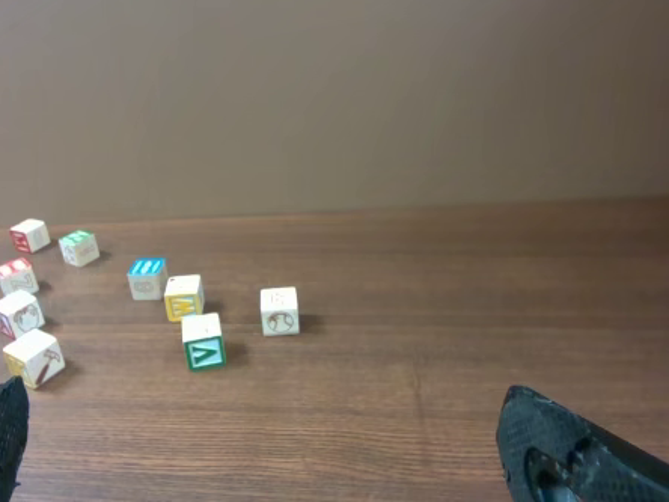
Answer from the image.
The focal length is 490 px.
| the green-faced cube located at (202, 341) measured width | 3 cm. |
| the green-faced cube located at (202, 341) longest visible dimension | 4 cm. |
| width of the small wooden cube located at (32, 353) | 4 cm. |
